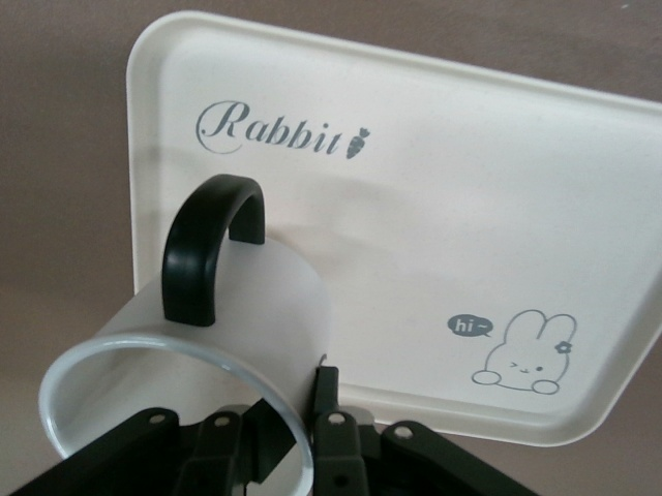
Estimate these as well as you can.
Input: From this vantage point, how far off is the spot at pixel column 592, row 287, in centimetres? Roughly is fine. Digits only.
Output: 23
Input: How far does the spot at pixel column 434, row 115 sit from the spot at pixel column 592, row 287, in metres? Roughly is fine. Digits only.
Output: 0.14
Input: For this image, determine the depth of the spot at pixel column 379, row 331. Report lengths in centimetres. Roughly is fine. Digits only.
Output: 25
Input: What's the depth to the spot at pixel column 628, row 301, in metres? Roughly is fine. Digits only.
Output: 0.24
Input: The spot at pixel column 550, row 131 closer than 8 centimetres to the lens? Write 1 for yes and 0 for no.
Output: 0
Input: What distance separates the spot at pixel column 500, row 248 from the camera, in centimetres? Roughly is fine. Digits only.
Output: 22
